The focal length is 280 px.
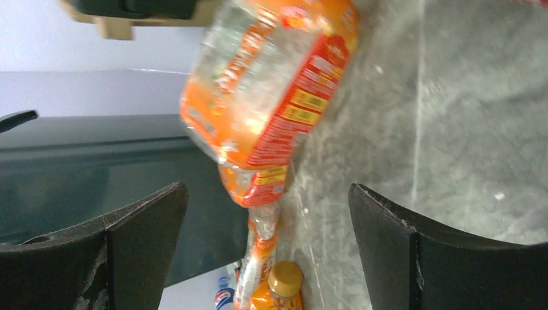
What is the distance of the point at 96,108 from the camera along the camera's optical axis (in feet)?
2.440

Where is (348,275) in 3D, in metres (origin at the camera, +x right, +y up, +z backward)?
(0.065, -0.113, -0.260)

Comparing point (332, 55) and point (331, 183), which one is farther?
point (331, 183)

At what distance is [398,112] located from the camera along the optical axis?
188 millimetres

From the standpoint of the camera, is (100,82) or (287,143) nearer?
(287,143)

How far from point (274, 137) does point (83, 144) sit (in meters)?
0.278

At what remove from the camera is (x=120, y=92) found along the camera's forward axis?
0.779 meters

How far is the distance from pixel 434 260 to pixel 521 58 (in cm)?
11.3

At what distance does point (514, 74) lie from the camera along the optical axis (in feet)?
0.417

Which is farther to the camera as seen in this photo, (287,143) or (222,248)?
(222,248)

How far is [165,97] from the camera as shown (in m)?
0.826

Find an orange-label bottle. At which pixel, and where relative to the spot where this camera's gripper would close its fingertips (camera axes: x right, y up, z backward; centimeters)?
[284,280], offset (1.2, -13.0, -17.9)

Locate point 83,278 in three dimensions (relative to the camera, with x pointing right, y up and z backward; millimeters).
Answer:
(-51, -32, -72)

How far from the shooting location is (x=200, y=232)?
42.2 cm

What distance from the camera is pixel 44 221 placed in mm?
314

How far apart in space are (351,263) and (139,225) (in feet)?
0.682

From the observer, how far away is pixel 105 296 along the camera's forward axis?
0.080 metres

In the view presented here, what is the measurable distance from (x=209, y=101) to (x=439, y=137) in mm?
163

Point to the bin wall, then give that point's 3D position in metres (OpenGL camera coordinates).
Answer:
(97, 155), at (-0.219, -0.003, -0.336)
